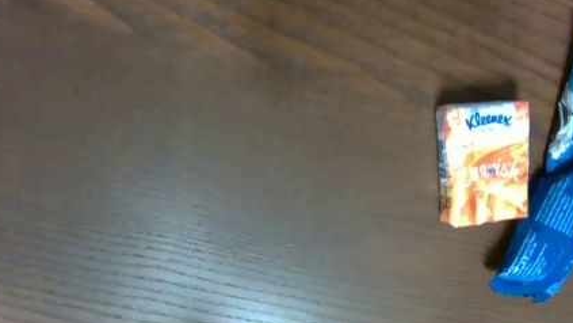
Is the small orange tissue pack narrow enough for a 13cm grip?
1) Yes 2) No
1
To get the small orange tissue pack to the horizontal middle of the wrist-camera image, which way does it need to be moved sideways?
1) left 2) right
1
